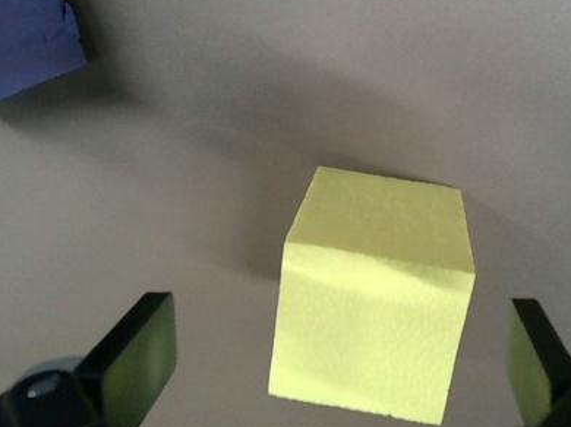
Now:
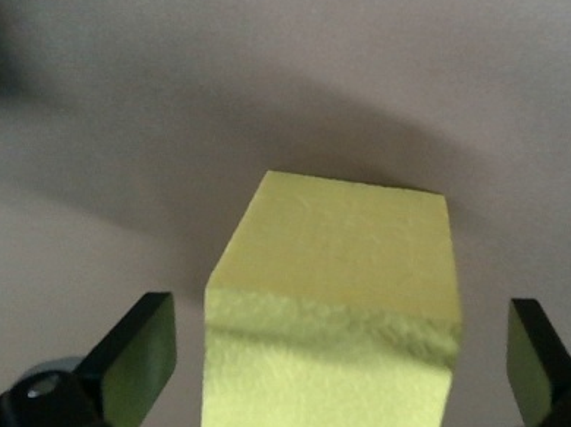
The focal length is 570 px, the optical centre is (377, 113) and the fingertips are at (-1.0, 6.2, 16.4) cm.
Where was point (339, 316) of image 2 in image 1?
[382, 266]
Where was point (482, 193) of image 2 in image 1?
[490, 188]
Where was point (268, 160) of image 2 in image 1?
[319, 157]
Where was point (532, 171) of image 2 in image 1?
[530, 171]
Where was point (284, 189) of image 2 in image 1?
[333, 180]
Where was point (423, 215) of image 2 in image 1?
[443, 202]
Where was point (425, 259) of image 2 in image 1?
[445, 232]
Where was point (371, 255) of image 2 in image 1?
[404, 227]
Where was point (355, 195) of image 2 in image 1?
[389, 186]
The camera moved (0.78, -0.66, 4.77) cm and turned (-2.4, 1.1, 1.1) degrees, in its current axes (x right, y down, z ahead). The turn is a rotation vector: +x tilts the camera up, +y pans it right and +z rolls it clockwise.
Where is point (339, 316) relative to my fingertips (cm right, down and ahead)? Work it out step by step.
Match in image 1: (382, 266)
Lens distortion: small
Corrected for the turn = (382, 266) rotated by (2.4, -1.1, -1.1) degrees = (374, 241)
Disparity in y = 241 - 316 = -75 px
Pixels from centre = 241 - 113 = 128 px
Depth = (focal length · move down - pixels from centre · move ahead) / disparity = (570 · (-0.66) - 128 · 4.77) / (-75) = (-376.2 - 610.56) / (-75) = -986.76 / (-75) = 13.2 cm
Right of the camera = (x - centre x) · depth / focal length = (339 - 377) · 13.2 / 570 = -0.9 cm
Down from the camera = (y - centre y) · depth / focal length = (316 - 113) · 13.2 / 570 = 4.7 cm
From the fingertips = (right, down, depth) - fingertips = (-0.9, 4.7, 13.2) - (-1.0, 6.2, 16.4) = (0.1, -1.5, -3.2) cm
Is that point where the fingertips would close? maybe
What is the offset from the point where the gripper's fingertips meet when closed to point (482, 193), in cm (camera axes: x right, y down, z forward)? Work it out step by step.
Match in image 1: (490, 188)
Lens distortion: small
Corrected for the turn = (490, 188) rotated by (2.4, -1.1, -1.1) degrees = (479, 162)
Disparity in y = 162 - 193 = -31 px
Pixels from centre = 162 - 113 = 49 px
Depth = (focal length · move down - pixels from centre · move ahead) / disparity = (570 · (-0.66) - 49 · 4.77) / (-31) = (-376.2 - 233.73) / (-31) = -609.93 / (-31) = 19.7 cm
Right of the camera = (x - centre x) · depth / focal length = (482 - 377) · 19.7 / 570 = 3.6 cm
Down from the camera = (y - centre y) · depth / focal length = (193 - 113) · 19.7 / 570 = 2.8 cm
From the fingertips = (right, down, depth) - fingertips = (3.6, 2.8, 19.7) - (-1.0, 6.2, 16.4) = (4.6, -3.4, 3.3) cm
Is that point where the fingertips would close? no
